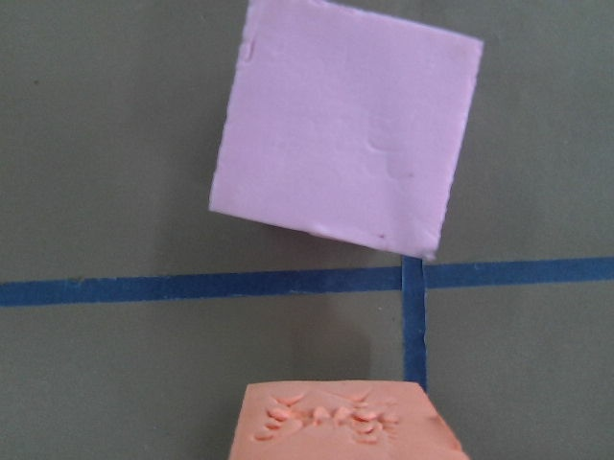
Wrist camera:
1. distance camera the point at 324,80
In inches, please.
4.5
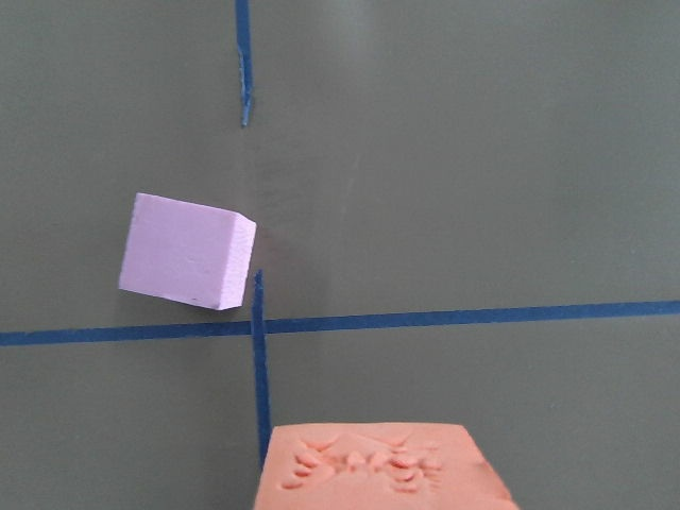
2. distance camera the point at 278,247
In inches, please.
14.0
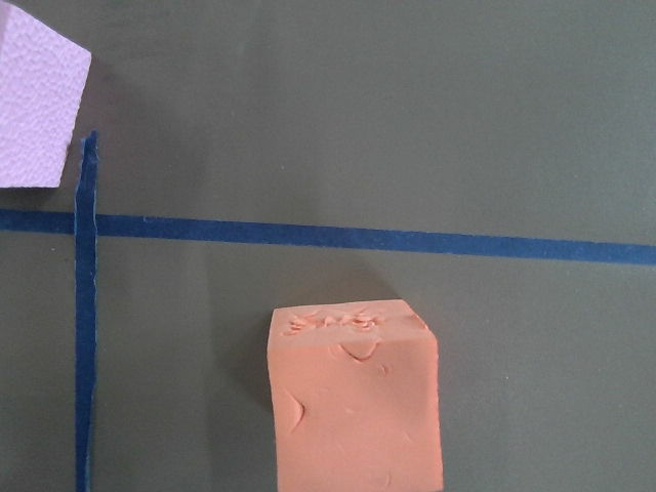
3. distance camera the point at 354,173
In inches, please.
8.7
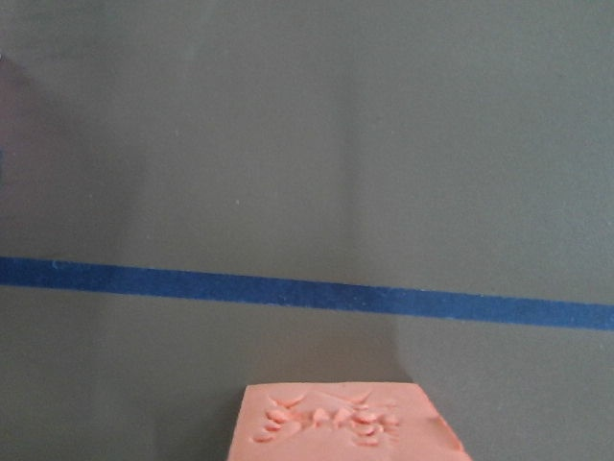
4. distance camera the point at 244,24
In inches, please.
6.2
